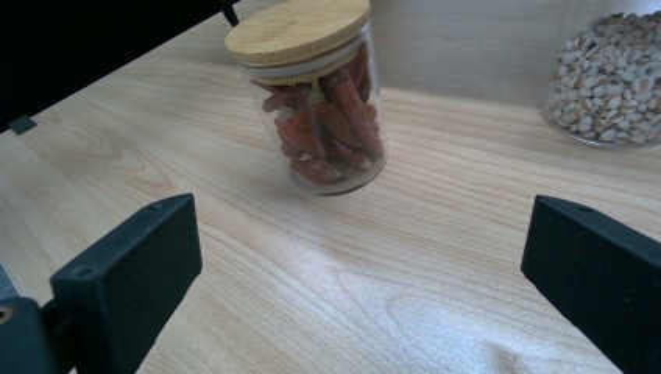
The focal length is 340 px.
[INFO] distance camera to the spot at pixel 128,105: 38 cm
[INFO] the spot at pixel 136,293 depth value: 7 cm
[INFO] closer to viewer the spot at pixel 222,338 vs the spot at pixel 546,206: the spot at pixel 546,206
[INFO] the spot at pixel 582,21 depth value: 15 cm
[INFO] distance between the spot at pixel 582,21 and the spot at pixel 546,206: 12 cm
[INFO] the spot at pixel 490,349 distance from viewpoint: 11 cm
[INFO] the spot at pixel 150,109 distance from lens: 35 cm
